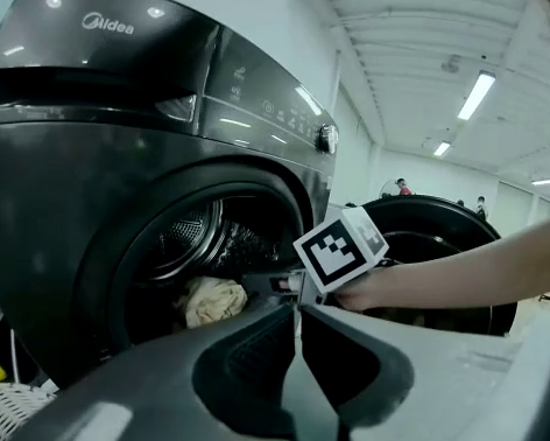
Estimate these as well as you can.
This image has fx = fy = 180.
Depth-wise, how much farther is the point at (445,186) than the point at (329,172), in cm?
323.2 centimetres

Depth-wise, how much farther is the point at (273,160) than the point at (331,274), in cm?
7.2 centimetres

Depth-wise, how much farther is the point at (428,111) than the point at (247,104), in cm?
205.8 centimetres

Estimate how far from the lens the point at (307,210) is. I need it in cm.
37.8 centimetres

